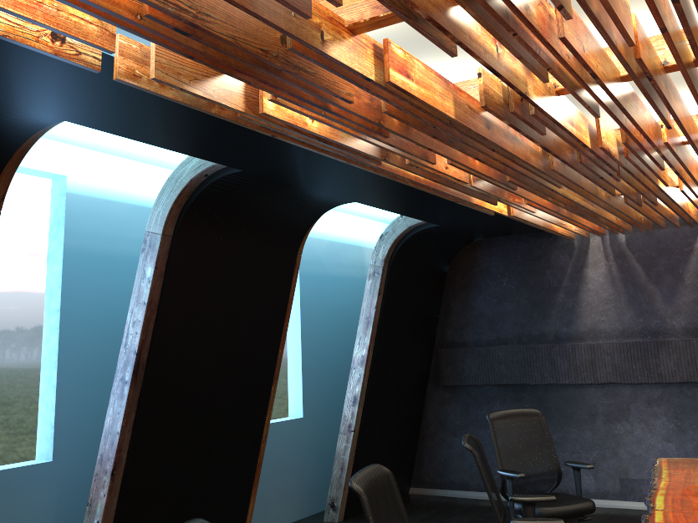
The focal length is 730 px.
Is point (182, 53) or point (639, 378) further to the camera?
point (639, 378)

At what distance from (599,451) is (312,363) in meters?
3.35

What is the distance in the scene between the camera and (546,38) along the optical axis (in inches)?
108

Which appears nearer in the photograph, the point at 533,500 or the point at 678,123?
the point at 678,123

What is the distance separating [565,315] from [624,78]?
5.33 m

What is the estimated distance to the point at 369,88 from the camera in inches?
128

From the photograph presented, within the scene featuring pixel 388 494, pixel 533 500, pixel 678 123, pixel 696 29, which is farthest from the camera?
pixel 533 500

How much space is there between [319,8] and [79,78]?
1.22 meters

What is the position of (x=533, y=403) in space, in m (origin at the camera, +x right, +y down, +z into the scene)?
(2.15, 1.63, 8.83)

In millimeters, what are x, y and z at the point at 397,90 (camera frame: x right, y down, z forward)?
(224, -787, 3318)

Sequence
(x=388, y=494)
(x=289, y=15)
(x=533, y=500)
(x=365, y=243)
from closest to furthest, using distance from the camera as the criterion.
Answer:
(x=289, y=15) < (x=388, y=494) < (x=533, y=500) < (x=365, y=243)

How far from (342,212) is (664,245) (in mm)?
3961

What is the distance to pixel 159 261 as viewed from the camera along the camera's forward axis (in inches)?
211

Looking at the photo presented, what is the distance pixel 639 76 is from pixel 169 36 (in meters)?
2.08

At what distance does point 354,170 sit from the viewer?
17.2 ft

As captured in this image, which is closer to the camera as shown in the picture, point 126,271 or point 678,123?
point 678,123

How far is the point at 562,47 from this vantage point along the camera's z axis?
9.75ft

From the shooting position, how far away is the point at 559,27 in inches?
108

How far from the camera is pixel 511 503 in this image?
5.90 meters

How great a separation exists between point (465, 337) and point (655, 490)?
4.47 m

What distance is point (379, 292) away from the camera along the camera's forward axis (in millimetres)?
8142

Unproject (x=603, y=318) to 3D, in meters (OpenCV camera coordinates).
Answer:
(2.89, 0.64, 8.48)

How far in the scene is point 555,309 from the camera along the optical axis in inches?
345
